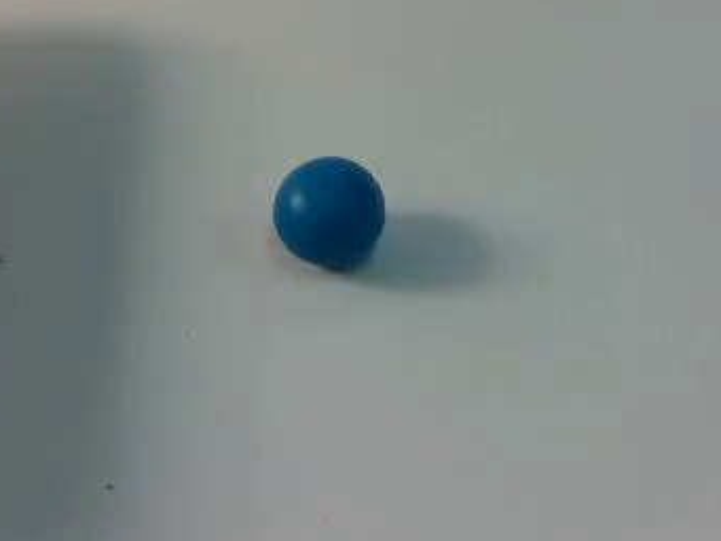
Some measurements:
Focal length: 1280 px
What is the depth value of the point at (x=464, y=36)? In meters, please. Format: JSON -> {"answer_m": 0.624}
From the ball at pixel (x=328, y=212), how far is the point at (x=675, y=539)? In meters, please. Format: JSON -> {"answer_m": 0.174}
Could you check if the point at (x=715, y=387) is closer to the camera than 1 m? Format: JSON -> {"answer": true}
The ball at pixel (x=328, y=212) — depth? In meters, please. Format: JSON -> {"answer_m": 0.492}
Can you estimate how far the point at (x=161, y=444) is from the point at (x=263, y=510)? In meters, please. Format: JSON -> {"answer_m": 0.046}
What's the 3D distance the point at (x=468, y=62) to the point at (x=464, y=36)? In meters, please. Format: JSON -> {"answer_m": 0.019}
